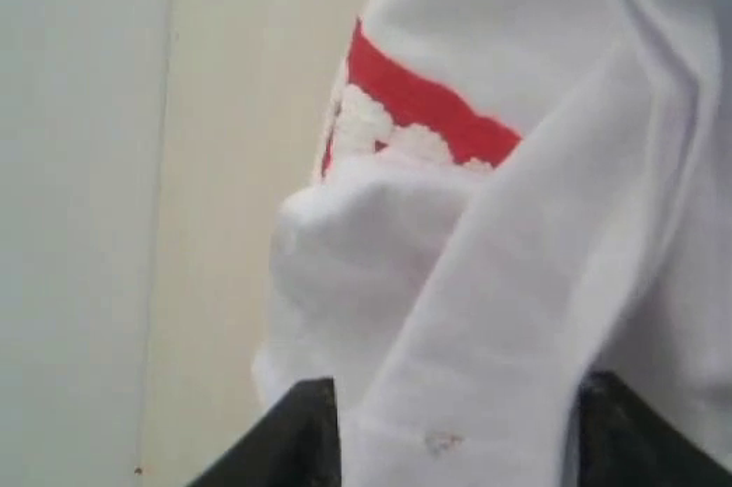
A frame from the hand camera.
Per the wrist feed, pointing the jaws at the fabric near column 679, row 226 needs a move up.
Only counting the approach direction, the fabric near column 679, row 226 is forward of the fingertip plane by 0.02 metres.
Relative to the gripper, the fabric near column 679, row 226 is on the right.
